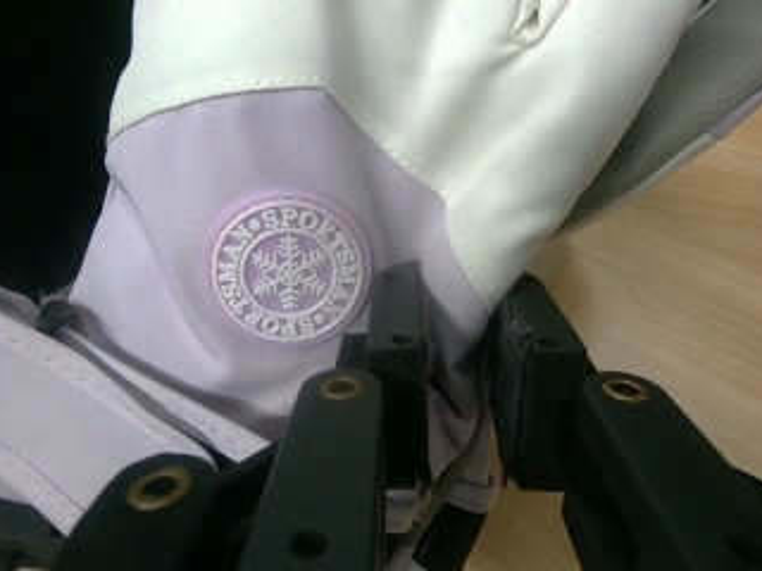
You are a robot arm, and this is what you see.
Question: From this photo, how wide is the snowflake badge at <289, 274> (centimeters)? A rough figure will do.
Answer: 3 cm

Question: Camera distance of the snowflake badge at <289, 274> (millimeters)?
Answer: 92 mm

